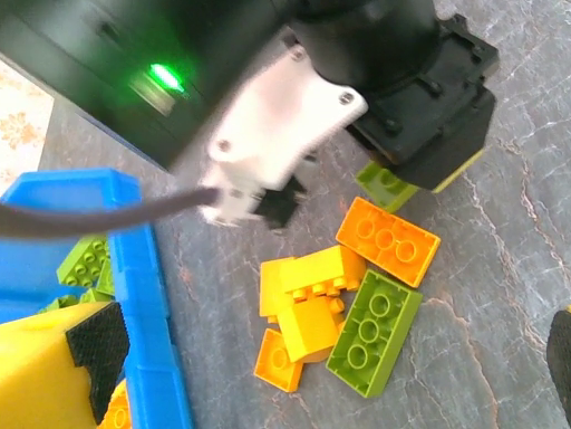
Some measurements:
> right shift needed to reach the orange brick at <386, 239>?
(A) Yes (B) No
A
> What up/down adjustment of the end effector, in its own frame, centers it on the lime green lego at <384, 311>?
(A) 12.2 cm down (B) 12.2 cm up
A
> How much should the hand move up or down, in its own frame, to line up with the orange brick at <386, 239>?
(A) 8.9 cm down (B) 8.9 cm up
A
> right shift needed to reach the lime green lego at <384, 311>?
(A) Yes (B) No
A
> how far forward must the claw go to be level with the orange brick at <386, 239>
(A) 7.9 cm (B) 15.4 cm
B
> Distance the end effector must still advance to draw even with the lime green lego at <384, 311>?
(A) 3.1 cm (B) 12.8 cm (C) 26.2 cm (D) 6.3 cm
B
